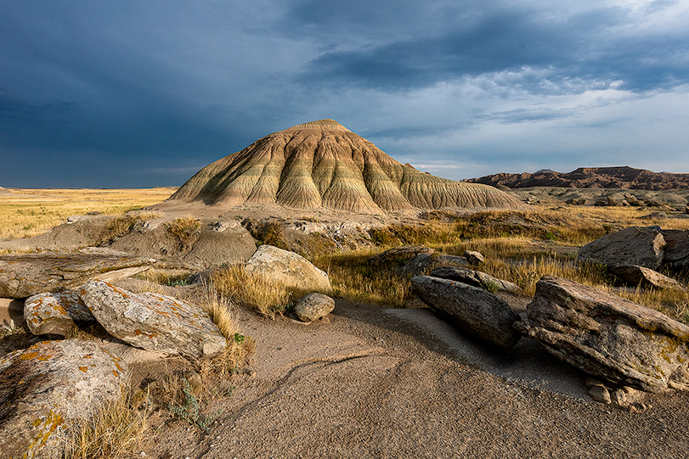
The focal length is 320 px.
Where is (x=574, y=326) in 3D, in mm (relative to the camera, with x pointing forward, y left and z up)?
(4027, -2876, -1213)

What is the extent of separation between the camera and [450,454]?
2805 millimetres

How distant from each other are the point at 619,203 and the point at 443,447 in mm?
67246

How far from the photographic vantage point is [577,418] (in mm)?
3267

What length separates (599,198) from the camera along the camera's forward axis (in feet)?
204

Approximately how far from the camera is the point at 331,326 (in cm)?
584

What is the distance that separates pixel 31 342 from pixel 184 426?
306cm

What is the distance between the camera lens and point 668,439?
116 inches

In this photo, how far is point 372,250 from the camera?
18.2 m

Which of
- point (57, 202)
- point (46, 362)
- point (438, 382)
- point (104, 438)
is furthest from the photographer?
point (57, 202)

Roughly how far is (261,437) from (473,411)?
2185 millimetres

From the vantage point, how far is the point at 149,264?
25.2ft

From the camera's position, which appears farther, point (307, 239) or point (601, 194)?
point (601, 194)

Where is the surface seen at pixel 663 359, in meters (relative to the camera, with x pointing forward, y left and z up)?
(3.68, -3.63, -1.48)

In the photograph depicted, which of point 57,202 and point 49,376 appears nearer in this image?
point 49,376

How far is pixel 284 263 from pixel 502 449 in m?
6.72

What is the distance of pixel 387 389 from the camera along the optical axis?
3.78m

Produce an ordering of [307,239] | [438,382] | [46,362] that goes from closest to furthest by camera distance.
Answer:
[46,362]
[438,382]
[307,239]

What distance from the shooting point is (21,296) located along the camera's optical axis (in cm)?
546

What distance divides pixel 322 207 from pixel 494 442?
40.7m

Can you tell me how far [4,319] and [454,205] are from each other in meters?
46.5

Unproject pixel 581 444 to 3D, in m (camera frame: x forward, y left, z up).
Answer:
(2.92, -2.15, -1.95)

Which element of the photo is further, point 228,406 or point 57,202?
point 57,202
